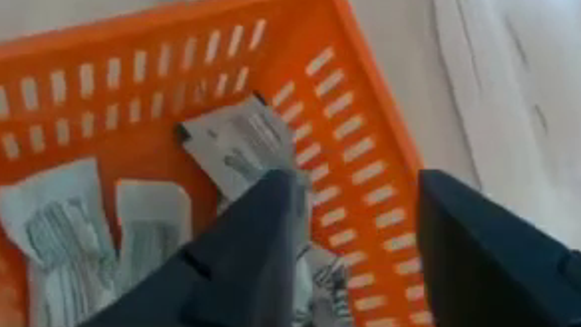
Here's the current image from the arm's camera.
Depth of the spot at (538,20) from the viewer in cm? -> 27.5
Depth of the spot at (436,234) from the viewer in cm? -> 9.9
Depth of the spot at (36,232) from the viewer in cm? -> 17.9
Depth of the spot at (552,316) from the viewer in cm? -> 6.5
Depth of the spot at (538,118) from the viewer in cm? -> 26.0
